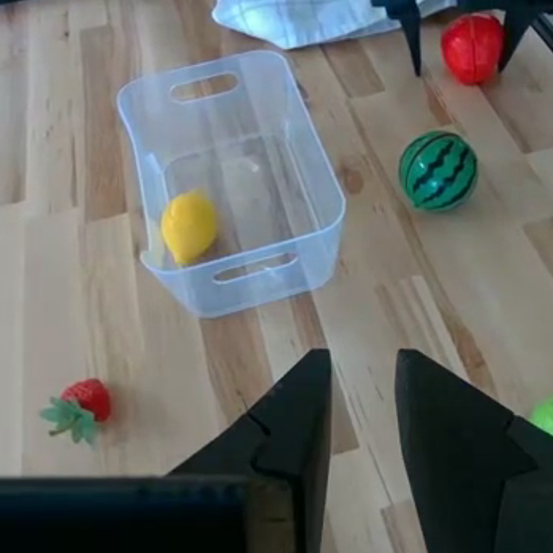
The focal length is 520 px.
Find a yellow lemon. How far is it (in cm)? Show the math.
Pixel: (186, 225)
Edge pixels: (176, 199), (203, 253)
Size in pixels = √((203 − 176)² + (253 − 199)²) = 60 px
Actual size ≈ 4.6 cm
Distance = focal length × actual size / size in pixels = 520 × 4.6 / 60 = 39.9 cm
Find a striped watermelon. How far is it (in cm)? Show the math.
Pixel: (439, 160)
Edge pixels: (438, 132), (438, 209)
Size in pixels = 209 − 132 = 77 px
Actual size ≈ 6.0 cm
Distance = focal length × actual size / size in pixels = 520 × 6.0 / 77 = 40.5 cm
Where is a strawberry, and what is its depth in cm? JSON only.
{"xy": [80, 409], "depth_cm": 33.1}
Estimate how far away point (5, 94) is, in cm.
53.7
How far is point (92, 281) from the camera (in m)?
0.415
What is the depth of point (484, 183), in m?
0.445
